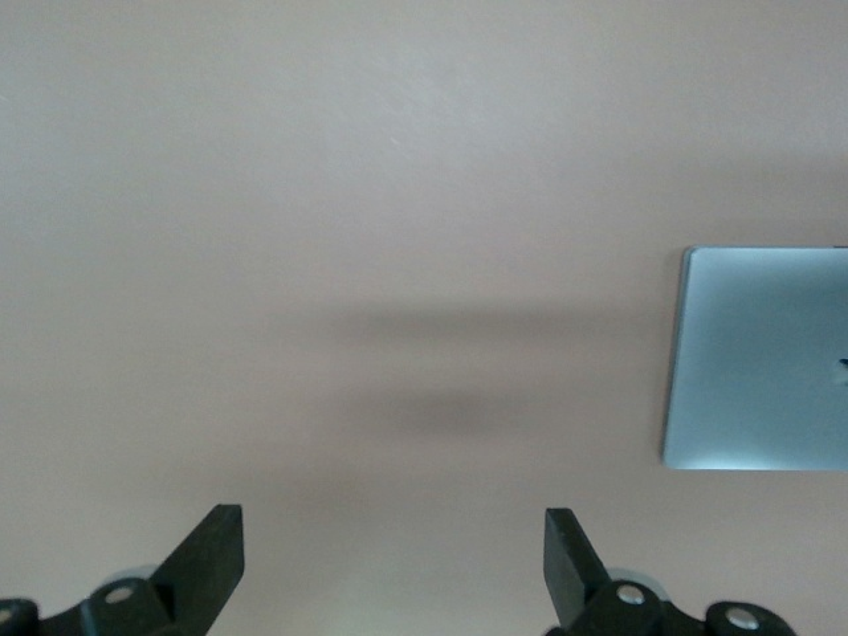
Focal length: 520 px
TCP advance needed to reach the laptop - 29.7cm.
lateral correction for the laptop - Right.
